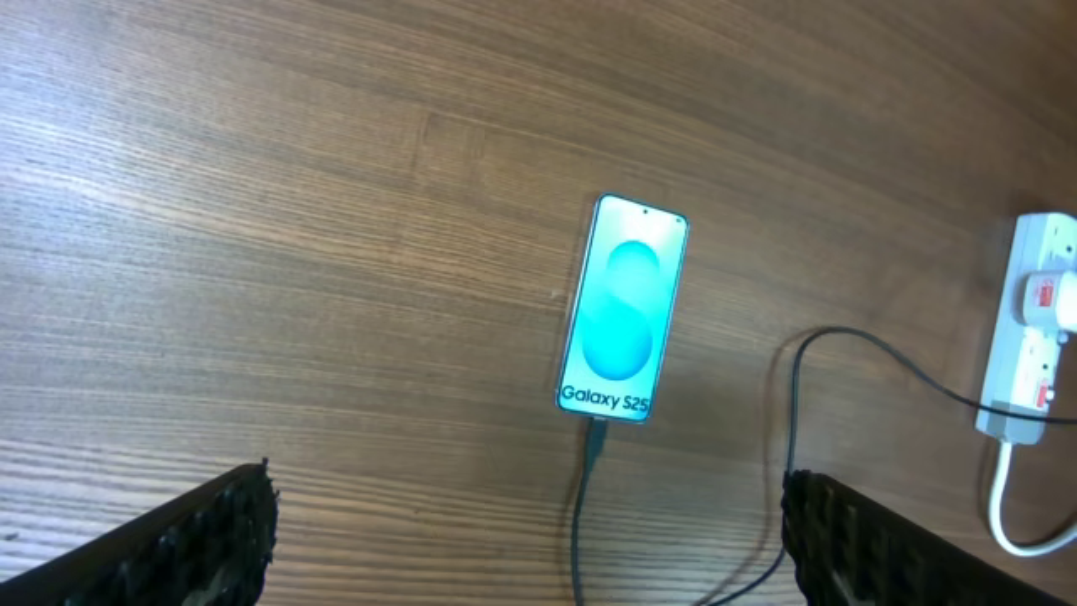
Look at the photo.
Estimate the physical length of the phone at <633, 255> from the picture.
about 14.5 cm
Looking at this photo, what's the depth of the phone at <633, 255>?
about 36.9 cm
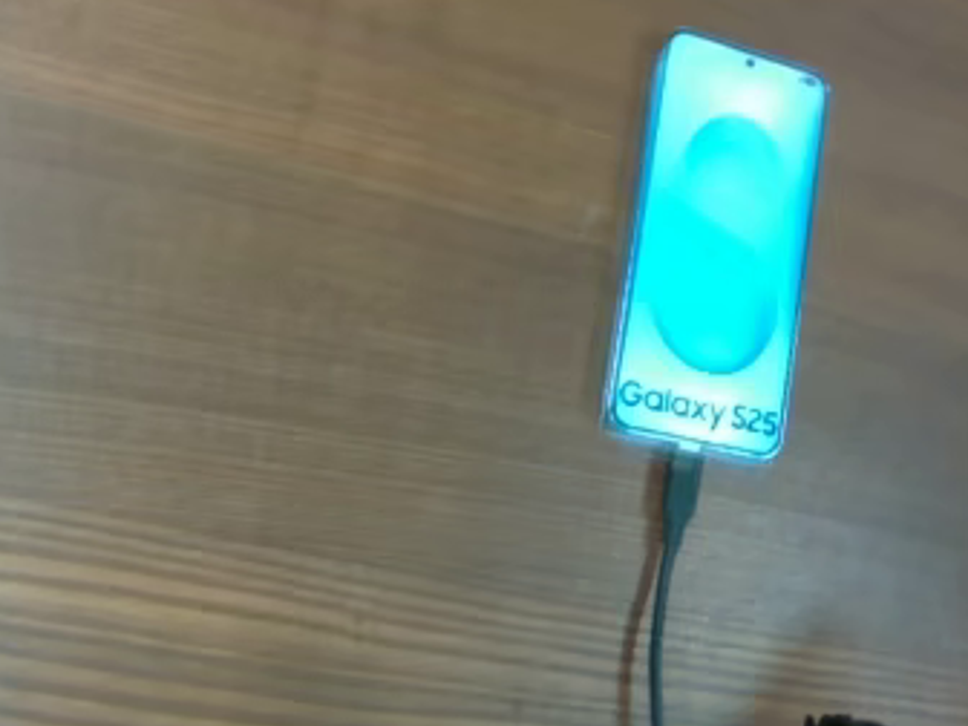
Looking at this photo, what's the depth of the phone at <704, 347>?
about 33.0 cm
